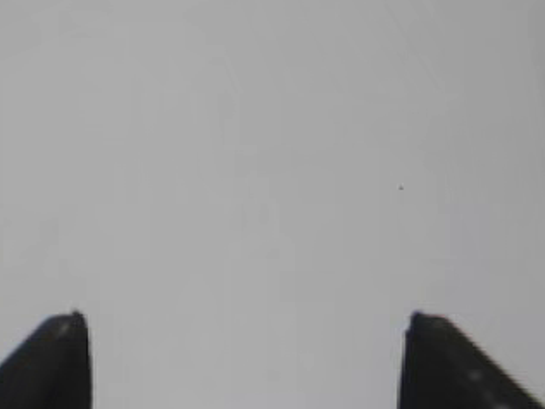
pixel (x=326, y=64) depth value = 0.459 metres
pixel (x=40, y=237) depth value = 0.388 metres
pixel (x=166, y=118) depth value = 0.433 metres
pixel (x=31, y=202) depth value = 0.400 metres
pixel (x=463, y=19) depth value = 0.483 metres
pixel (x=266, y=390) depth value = 0.348 metres
